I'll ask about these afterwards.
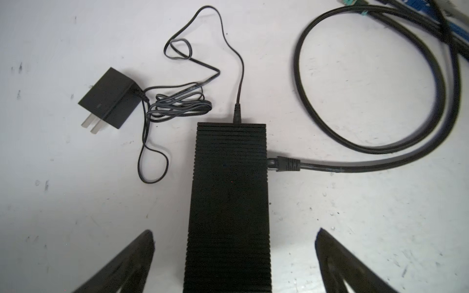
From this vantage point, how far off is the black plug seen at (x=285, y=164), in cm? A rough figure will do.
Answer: 16
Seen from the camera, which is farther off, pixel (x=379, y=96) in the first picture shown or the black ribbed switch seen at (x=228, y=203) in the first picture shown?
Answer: pixel (x=379, y=96) in the first picture shown
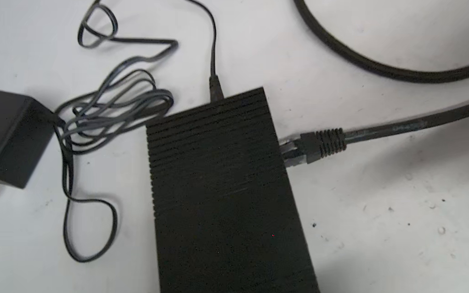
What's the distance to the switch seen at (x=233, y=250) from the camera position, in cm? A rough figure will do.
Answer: 13
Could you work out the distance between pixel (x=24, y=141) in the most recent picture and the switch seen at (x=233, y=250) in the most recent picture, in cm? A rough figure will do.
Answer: 15
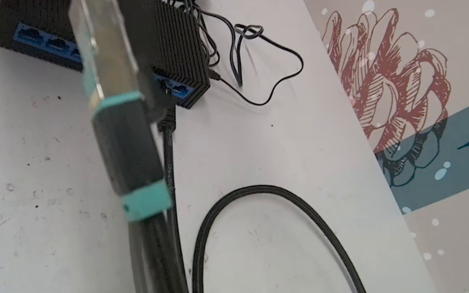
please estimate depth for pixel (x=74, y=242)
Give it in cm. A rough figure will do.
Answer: 17
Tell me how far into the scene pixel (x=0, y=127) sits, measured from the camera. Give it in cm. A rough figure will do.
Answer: 17
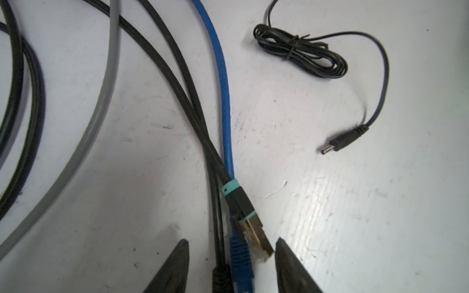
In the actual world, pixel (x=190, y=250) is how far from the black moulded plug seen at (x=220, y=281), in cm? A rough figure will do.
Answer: 3
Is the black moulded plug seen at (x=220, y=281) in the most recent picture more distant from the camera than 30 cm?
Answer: No.
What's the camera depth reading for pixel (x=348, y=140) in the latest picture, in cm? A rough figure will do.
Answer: 12
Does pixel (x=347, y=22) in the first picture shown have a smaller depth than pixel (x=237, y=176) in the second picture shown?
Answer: No.
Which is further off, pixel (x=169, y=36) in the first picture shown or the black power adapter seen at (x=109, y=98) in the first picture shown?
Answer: pixel (x=169, y=36) in the first picture shown
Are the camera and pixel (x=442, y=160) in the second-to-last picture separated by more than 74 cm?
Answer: No.
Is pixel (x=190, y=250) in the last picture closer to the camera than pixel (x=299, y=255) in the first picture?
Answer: Yes.
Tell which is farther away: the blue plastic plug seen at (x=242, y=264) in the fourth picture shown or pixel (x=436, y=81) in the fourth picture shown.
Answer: pixel (x=436, y=81) in the fourth picture shown
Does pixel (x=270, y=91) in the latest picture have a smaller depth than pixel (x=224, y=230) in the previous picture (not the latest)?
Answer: Yes.
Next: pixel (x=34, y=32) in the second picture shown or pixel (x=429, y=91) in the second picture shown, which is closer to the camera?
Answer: pixel (x=429, y=91) in the second picture shown
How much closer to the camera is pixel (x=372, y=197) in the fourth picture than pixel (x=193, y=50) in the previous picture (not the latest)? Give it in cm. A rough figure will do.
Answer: 15
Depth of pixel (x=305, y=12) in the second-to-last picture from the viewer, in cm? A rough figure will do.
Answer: 58
